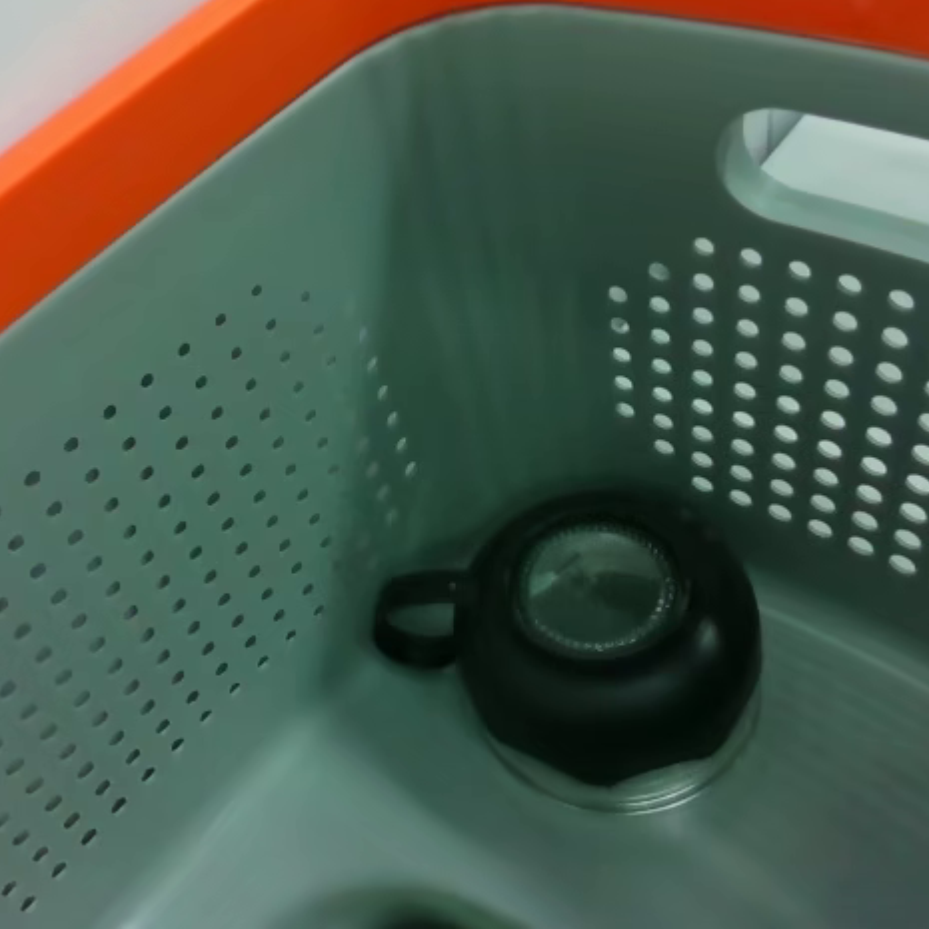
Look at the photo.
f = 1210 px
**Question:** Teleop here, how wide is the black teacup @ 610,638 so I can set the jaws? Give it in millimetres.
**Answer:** Approximately 77 millimetres

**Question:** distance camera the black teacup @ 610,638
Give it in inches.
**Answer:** Approximately 11.2 inches

